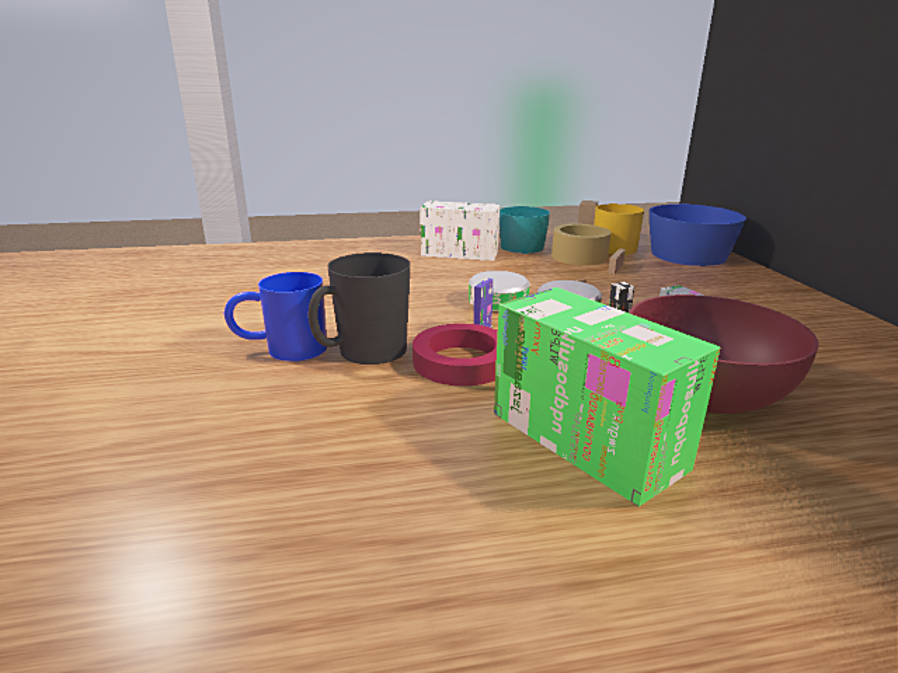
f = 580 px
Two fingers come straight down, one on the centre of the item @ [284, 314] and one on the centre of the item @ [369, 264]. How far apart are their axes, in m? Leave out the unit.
0.089
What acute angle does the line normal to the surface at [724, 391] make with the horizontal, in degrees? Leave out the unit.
17
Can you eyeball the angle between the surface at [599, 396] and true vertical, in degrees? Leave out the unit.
0
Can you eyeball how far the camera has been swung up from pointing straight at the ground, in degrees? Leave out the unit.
65
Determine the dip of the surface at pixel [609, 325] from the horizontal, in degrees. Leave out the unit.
0
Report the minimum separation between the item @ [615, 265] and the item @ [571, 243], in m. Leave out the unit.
0.021
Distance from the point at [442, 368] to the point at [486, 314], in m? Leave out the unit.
0.135
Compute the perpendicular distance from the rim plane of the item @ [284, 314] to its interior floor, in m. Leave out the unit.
0.078
